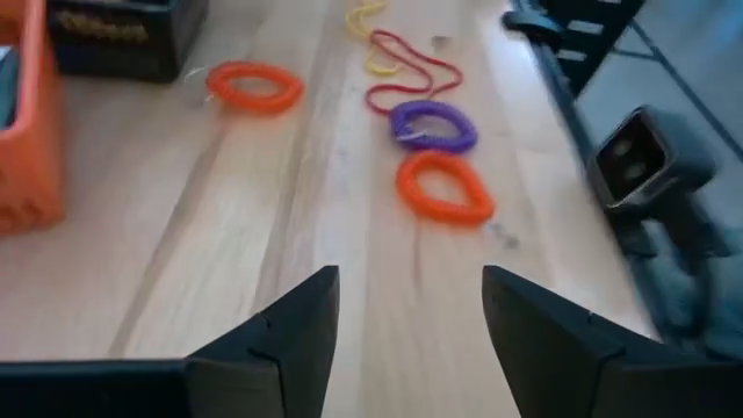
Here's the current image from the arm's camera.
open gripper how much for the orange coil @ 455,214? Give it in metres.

0.054 m

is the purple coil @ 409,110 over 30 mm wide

Yep

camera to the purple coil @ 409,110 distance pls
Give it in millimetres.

242 mm

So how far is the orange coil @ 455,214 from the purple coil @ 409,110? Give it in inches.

3.3 in

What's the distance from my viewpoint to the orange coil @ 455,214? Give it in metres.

0.196 m

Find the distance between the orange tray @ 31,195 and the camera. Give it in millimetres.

150 mm

